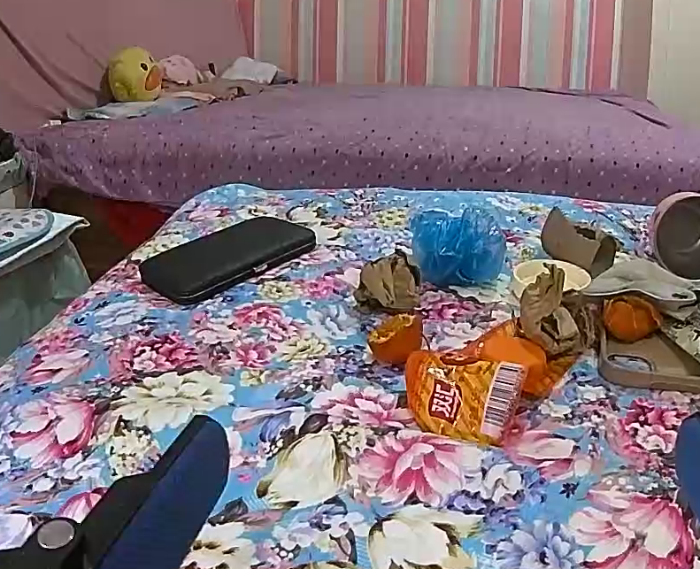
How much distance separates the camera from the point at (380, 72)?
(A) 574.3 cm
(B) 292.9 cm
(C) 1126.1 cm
B
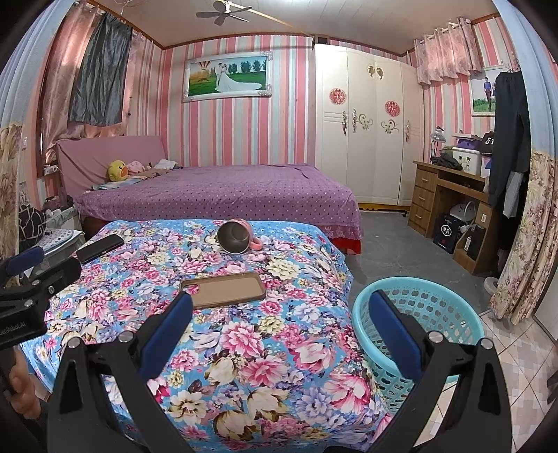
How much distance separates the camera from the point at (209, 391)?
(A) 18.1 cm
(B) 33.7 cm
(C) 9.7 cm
A
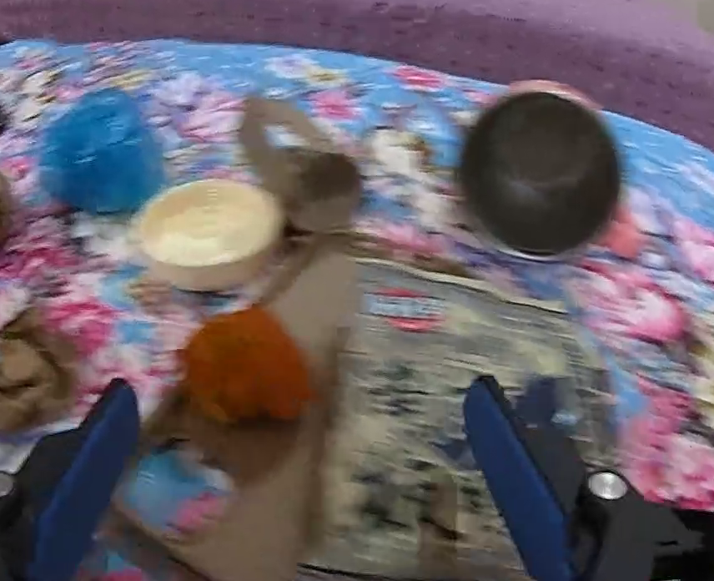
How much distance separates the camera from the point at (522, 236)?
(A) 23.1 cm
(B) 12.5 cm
A
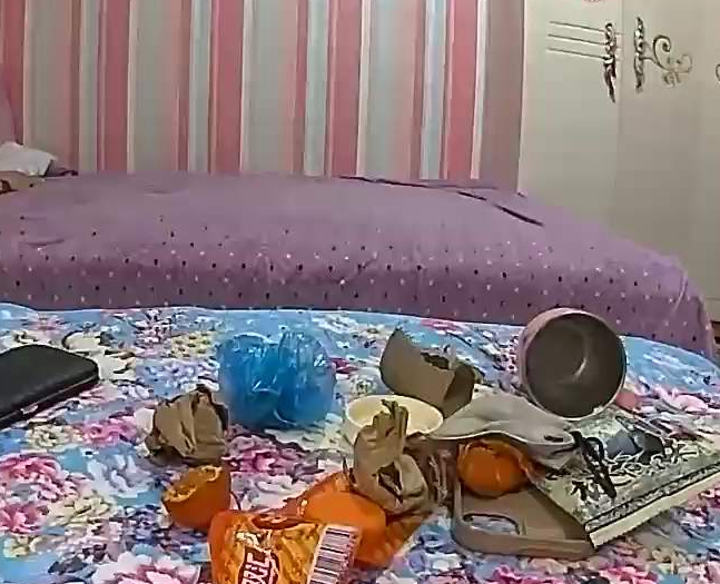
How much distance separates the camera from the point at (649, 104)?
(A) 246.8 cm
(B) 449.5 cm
A
